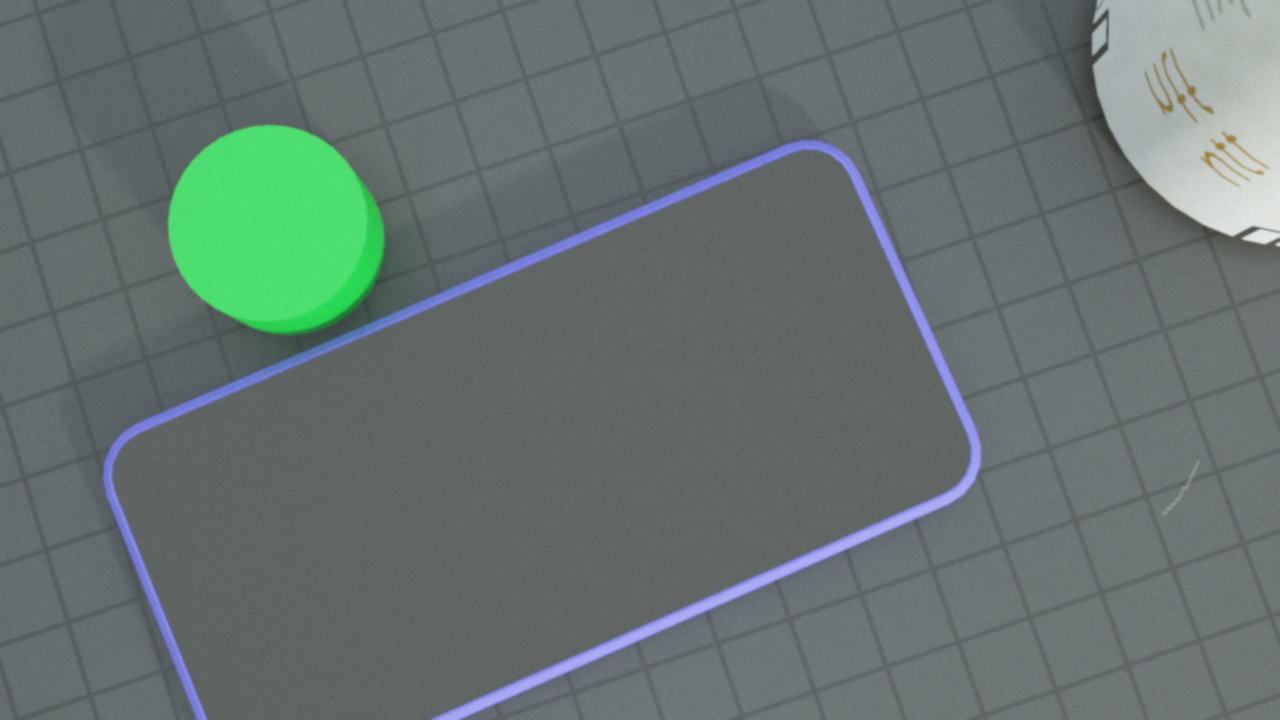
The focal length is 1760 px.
what depth is pixel (x=973, y=614) at
I need it in m. Digits only.

0.324

Need depth of pixel (x=729, y=209) from the camera. I need it in m. Digits only.

0.324

Find the distance between the phone @ (x=547, y=457) and the camera. I need it in m. Digits only.

0.319

Give me the direct distance from pixel (x=622, y=383) to the cylinder @ (x=276, y=230). I need it in m. Digits only.

0.068

Camera distance of pixel (x=289, y=98)? I need it in m. Digits only.

0.334

Give me the depth of the cylinder @ (x=276, y=230). I need it in m. Digits only.

0.310

Do you think pixel (x=622, y=383) or pixel (x=1261, y=136) is closer to the camera?

pixel (x=1261, y=136)

Would you say pixel (x=805, y=175) lies more than 0.7 m from where the camera is?

No

